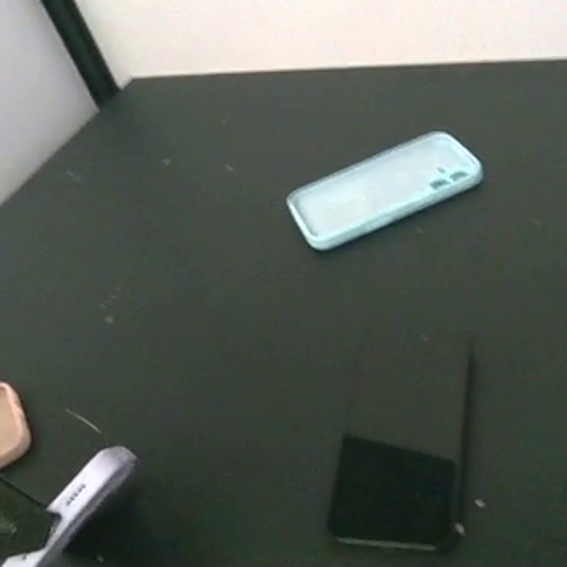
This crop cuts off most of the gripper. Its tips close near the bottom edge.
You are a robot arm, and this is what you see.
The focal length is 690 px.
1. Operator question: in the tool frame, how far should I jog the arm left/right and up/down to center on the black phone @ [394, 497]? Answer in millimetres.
right: 53; down: 185
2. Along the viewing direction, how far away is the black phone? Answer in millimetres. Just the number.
377
